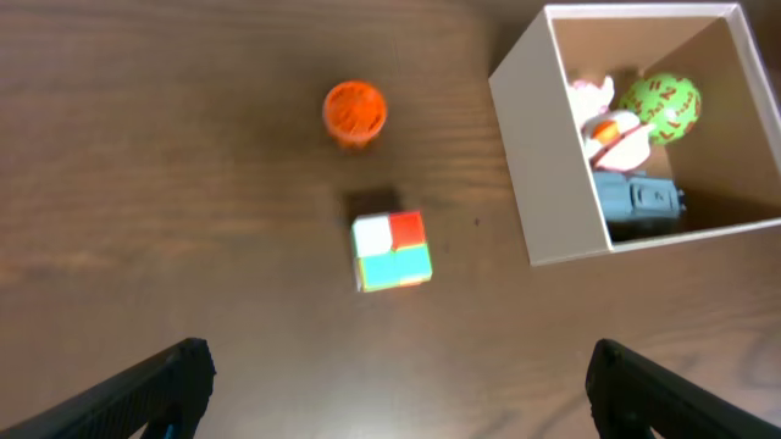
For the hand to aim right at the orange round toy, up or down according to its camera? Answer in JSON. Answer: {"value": "up"}
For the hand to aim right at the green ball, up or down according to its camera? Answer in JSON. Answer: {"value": "up"}
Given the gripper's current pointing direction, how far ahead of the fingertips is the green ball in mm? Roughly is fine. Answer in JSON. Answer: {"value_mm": 292}
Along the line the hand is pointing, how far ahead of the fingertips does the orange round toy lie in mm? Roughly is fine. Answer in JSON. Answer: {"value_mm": 267}
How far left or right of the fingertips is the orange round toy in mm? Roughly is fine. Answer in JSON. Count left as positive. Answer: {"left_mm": 33}
